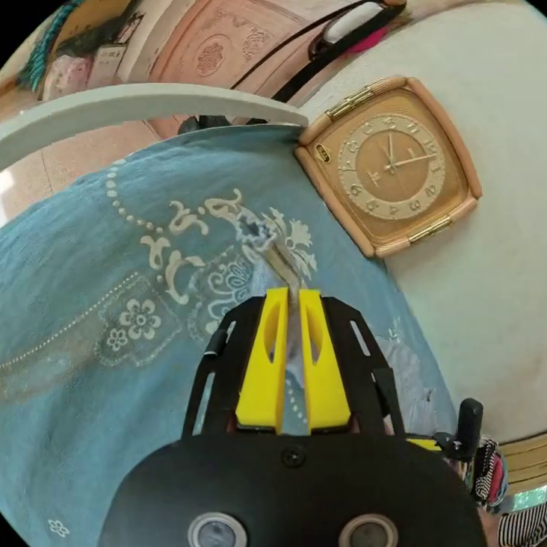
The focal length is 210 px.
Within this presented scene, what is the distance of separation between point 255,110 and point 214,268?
26.9cm

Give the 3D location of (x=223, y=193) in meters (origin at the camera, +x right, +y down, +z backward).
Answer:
(-0.070, -0.111, -0.282)

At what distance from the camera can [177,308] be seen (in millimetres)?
194

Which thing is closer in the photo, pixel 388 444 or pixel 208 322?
pixel 388 444

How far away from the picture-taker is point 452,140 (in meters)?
0.307

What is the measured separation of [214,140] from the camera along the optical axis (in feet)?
0.979

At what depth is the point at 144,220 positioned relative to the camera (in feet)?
0.651

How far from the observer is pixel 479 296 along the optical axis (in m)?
0.447

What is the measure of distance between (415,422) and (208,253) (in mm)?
582

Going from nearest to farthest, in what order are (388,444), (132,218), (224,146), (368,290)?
1. (388,444)
2. (132,218)
3. (224,146)
4. (368,290)

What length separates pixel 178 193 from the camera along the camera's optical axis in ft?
0.775

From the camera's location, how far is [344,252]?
42.6 centimetres

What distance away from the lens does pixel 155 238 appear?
7.94 inches

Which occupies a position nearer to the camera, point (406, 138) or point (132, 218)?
point (132, 218)

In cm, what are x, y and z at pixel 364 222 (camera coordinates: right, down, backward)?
(21.5, -12.7, -46.9)

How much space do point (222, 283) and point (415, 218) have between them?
0.457 meters

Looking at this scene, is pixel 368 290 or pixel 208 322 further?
pixel 368 290

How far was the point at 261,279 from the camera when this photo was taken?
0.269m

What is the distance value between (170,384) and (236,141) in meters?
0.369

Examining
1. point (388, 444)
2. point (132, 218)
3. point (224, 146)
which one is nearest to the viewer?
point (388, 444)

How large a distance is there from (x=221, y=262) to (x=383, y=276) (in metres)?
0.447

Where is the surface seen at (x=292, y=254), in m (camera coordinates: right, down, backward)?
(0.029, -0.030, -0.327)

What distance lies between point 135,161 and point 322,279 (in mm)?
325
